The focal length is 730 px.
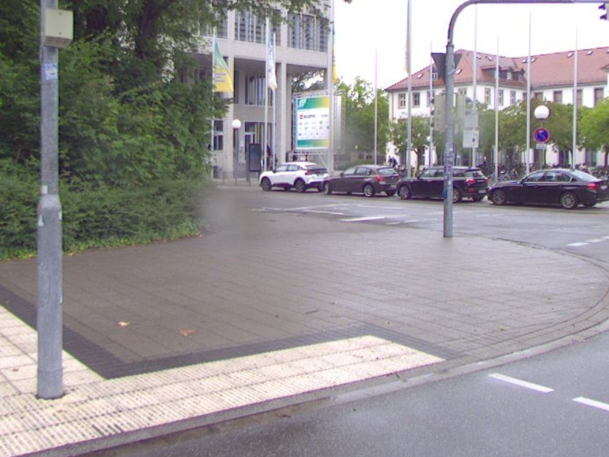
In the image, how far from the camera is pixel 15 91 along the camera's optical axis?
1197 cm

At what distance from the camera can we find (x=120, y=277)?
8934 mm

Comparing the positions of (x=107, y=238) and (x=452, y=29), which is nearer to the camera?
(x=107, y=238)

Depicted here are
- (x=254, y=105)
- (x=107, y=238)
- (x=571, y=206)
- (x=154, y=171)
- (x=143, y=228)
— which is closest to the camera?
(x=107, y=238)

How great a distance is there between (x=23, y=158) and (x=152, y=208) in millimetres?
2376

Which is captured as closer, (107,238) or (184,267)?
(184,267)

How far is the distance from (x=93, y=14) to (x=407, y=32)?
19.6 metres

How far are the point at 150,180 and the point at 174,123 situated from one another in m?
2.91

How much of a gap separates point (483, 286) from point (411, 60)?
27311 mm

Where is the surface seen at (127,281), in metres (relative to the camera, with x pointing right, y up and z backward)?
(-2.15, -0.61, -8.72)

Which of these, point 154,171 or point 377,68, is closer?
point 154,171

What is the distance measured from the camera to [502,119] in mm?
54846

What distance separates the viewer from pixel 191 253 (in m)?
11.0

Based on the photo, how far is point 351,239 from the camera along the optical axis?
1447cm

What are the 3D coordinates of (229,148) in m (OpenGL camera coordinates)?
(-5.79, 5.81, -54.71)

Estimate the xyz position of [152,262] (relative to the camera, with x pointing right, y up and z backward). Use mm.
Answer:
(-2136, -447, -10088)

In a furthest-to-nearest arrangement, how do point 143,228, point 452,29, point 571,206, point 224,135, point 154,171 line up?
point 224,135 → point 571,206 → point 452,29 → point 154,171 → point 143,228

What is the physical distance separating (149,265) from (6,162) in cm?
363

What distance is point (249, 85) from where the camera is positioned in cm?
6959

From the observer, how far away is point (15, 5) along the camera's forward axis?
1778cm

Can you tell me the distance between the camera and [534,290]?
9439 mm

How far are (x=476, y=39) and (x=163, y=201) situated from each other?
29.9 m

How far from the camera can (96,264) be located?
31.6 ft
